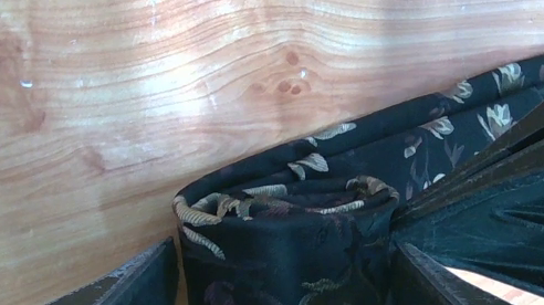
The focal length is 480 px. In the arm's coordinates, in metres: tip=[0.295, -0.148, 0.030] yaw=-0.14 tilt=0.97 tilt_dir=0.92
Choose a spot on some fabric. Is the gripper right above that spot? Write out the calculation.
Fabric: pixel (283, 217)
Going straight down, the gripper lands at: (282, 250)
Offset right in the image ≈ -0.016 m
Offset up in the image ≈ 0.014 m
Image right, in the arm's axes = (cos(yaw), sin(yaw)) = (cos(-0.14), sin(-0.14)) = (0.990, -0.140)
Image up, in the arm's axes = (-sin(yaw), cos(yaw)) = (0.140, 0.990)
Move = offset right × image right + offset up × image up = -0.016 × (0.990, -0.140) + 0.014 × (0.140, 0.990) = (-0.014, 0.016) m
Goal = tip + move = (0.295, -0.148) + (-0.014, 0.016) = (0.281, -0.132) m
Distance to move = √((-0.014)² + 0.016²) = 0.021 m
Lined up (within 0.02 m)? 0.021 ≥ 0.02, so no
